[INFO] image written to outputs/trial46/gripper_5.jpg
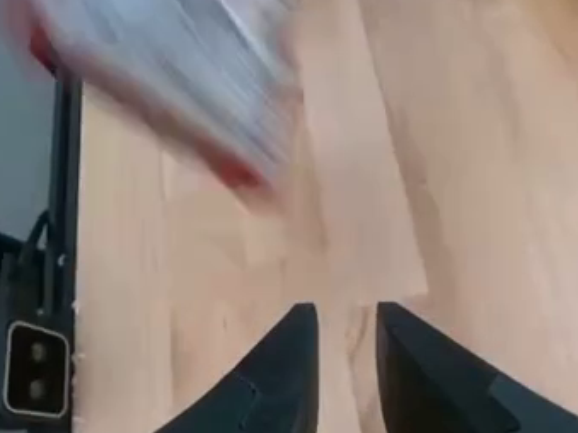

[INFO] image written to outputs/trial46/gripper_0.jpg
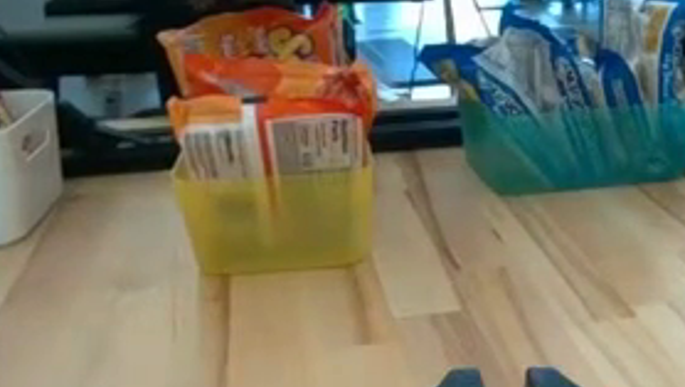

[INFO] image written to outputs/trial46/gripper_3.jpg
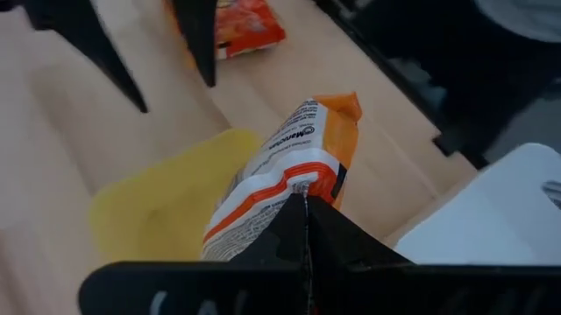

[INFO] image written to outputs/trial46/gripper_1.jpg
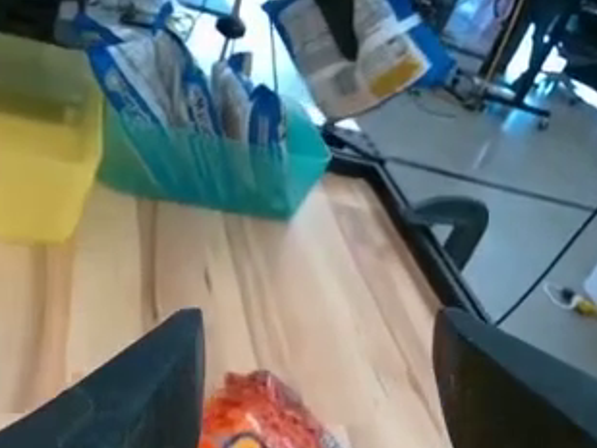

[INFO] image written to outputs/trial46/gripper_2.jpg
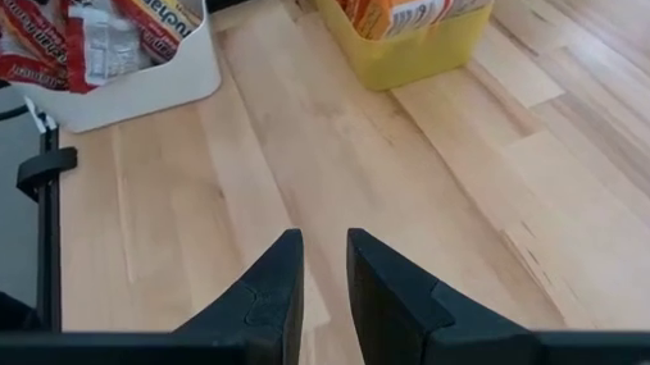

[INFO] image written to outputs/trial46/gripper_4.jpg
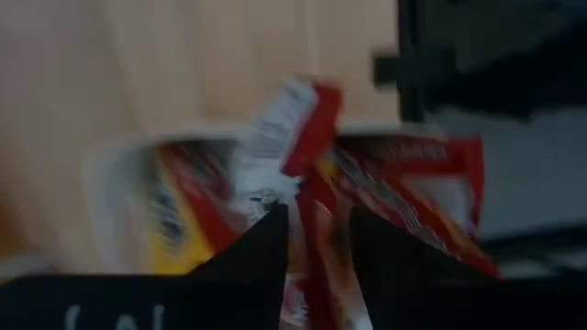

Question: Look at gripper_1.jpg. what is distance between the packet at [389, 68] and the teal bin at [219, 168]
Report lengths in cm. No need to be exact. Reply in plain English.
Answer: Straight line: 15 cm.

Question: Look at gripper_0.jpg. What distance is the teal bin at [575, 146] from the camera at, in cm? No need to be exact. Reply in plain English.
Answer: Around 61 cm.

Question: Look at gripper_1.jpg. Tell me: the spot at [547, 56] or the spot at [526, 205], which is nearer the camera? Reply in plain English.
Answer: Closer: the spot at [526, 205]

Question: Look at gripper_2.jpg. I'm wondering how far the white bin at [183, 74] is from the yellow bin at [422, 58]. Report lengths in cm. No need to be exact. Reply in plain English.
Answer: Approximately 23 cm.

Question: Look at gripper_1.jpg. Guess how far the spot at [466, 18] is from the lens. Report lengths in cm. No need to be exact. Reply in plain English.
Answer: Roughly 441 cm from the viewpoint.

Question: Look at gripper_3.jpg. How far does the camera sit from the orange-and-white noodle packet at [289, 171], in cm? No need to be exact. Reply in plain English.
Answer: Around 11 cm.

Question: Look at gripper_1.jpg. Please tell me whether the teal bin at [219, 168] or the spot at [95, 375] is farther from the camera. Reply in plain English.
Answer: The teal bin at [219, 168], I'd say.

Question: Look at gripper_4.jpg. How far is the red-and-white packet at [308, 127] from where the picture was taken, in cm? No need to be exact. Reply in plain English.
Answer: 15 cm from the camera.

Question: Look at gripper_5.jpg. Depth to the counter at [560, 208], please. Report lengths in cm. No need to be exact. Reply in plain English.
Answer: 28 cm or so.

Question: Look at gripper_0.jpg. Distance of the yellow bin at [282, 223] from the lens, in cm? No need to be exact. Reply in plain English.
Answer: Estimated at 51 cm.

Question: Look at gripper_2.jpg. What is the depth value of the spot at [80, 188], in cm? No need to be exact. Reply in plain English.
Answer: Approximately 38 cm.

